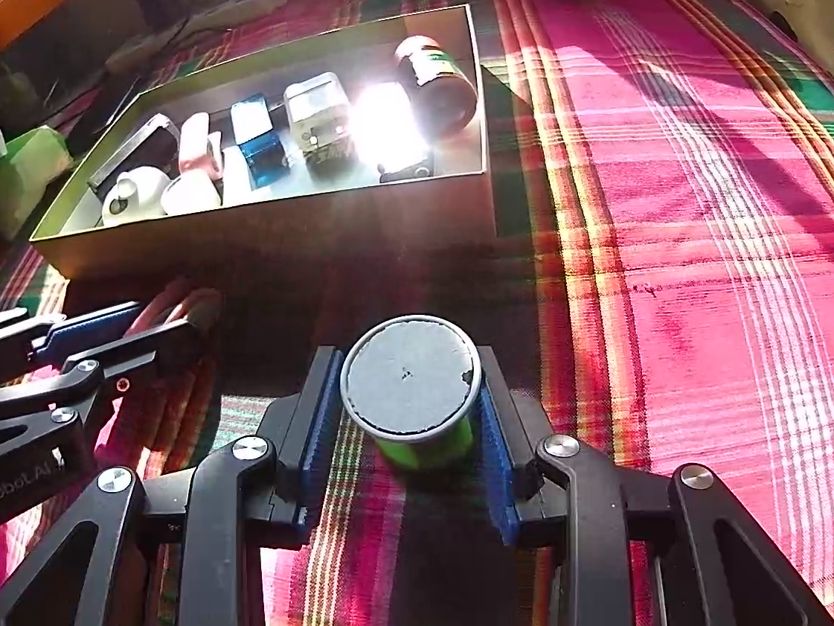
Q1. For a two-finger grasp, how wide is the grey lid?
A1. Something like 3.2 cm.

Q2. Compute the depth of the grey lid in camera coordinates.
A2. 10.4 cm or so.

Q3. distance from camera to the plaid cloth?
A3. The depth is 12.8 cm.

